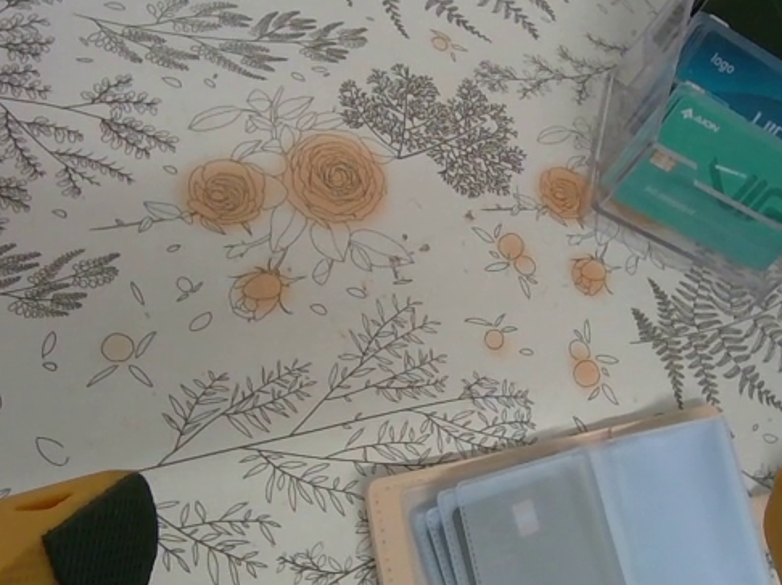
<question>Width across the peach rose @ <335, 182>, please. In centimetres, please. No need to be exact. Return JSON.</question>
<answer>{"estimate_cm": 4}</answer>
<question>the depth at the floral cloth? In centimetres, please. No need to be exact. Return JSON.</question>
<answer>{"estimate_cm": 23}</answer>
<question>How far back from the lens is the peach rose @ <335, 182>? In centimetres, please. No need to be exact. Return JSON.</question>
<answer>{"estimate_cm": 25}</answer>
